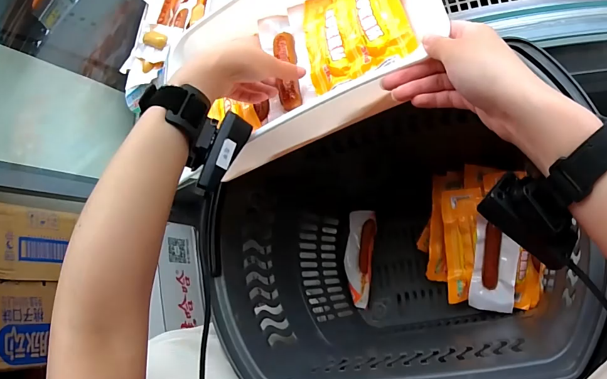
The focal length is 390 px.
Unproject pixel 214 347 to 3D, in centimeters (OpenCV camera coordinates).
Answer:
(-12.7, 19.5, 47.0)

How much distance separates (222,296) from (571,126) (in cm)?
45.6

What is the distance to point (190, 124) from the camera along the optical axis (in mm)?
288

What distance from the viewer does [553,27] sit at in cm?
35.4

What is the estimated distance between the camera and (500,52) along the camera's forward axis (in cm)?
20.6

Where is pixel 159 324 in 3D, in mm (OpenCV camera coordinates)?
(-262, 210, 607)

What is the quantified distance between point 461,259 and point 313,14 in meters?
0.436

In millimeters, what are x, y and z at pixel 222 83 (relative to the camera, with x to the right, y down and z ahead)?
(-77, -94, 334)

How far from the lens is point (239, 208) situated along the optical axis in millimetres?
576

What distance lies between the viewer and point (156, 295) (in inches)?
24.38

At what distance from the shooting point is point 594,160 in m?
0.164

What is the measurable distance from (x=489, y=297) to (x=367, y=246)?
0.864ft

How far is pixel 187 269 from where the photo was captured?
71.4 cm

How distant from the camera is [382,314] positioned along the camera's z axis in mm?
704

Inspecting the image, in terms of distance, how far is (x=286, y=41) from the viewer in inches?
17.60
